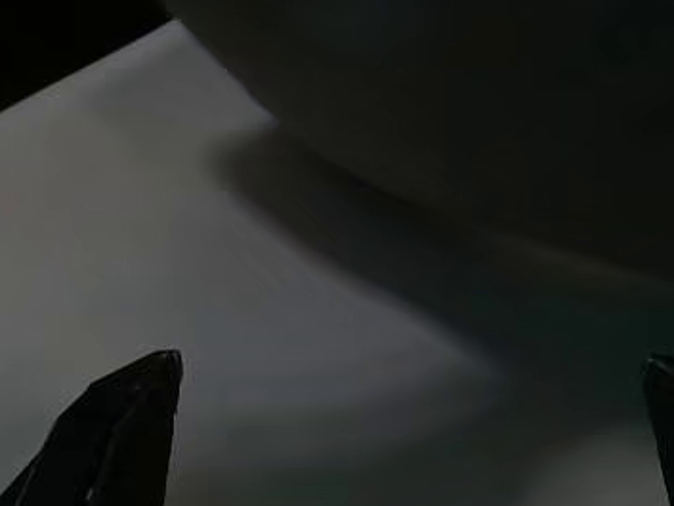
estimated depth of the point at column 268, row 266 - 14.5 inches
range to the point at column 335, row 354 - 13.1 inches
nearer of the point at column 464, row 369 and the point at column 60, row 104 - the point at column 464, row 369
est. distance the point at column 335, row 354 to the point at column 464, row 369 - 2.2 inches
